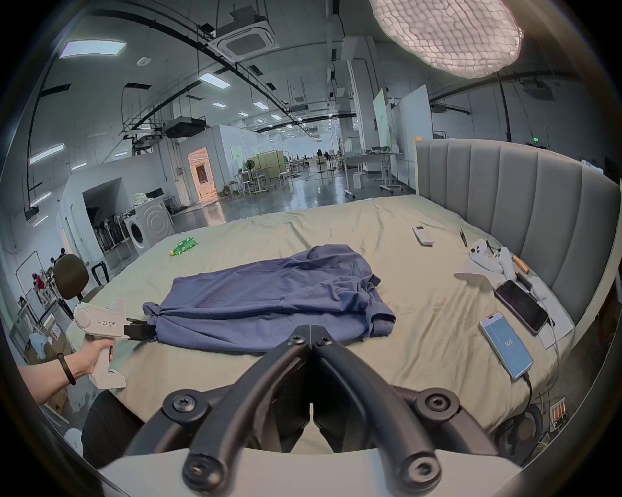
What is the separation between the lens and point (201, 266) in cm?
65.2

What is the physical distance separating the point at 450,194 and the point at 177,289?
1.199 metres

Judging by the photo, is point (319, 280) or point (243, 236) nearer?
point (319, 280)

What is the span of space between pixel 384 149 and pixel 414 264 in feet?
11.483

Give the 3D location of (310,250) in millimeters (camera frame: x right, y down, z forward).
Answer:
(-3, 7, 552)

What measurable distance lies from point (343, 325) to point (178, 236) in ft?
4.545

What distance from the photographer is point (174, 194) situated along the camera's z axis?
19.506 ft

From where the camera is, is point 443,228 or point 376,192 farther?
point 376,192

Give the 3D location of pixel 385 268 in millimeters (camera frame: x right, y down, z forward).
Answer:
(199, 54, 467)

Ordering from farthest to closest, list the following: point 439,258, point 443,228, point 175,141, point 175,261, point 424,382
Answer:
point 175,141 → point 175,261 → point 443,228 → point 439,258 → point 424,382

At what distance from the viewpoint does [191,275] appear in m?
0.600

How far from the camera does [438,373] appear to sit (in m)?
0.201

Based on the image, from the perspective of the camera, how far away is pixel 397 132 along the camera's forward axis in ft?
10.147

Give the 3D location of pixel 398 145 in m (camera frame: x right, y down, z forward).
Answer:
(1.870, -2.201, 3.234)

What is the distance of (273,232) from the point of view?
84.0 centimetres

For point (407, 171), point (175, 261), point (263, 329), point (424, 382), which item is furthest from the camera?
point (407, 171)

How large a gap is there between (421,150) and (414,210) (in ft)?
1.341

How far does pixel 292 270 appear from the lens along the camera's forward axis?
20.60 inches

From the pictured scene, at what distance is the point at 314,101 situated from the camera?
5.880 m

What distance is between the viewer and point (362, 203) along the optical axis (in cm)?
103.3

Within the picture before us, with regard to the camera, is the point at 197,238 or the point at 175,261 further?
the point at 197,238

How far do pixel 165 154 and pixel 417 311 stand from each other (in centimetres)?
873.7

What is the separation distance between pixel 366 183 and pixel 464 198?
12.508ft
